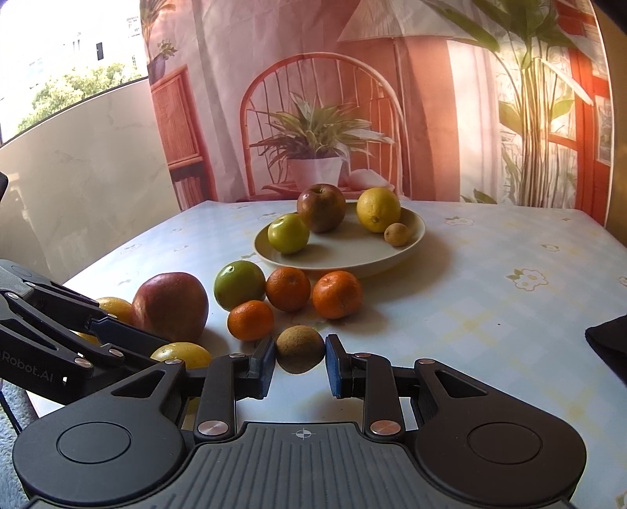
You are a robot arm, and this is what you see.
> closest to cam between the spot at (x=543, y=215) and the spot at (x=240, y=33)? Reply in plain English.
That's the spot at (x=543, y=215).
> If I'm looking through this camera, how far away is the spot at (x=415, y=277)? (Unit: cm) Reply in plain English.
Approximately 26.2 cm.
> Estimate the real-world distance between the spot at (x=256, y=394) and the spot at (x=543, y=215). (Unit: cm) Reply in plain English.
I get 48.5 cm.
> Depth of the spot at (x=340, y=209) from the viewer? (Unit: cm) Reply in plain English.
It's roughly 35.9 cm from the lens.
> Please report the distance between the lens and the spot at (x=256, y=394). (Unit: cm) Reply in plain English.
About 9.9 cm.
> What's the as-the-crow-flies distance from the spot at (x=262, y=24) to the spot at (x=415, y=277)? (Unit: cm) Reply in plain English.
roughly 65.2 cm
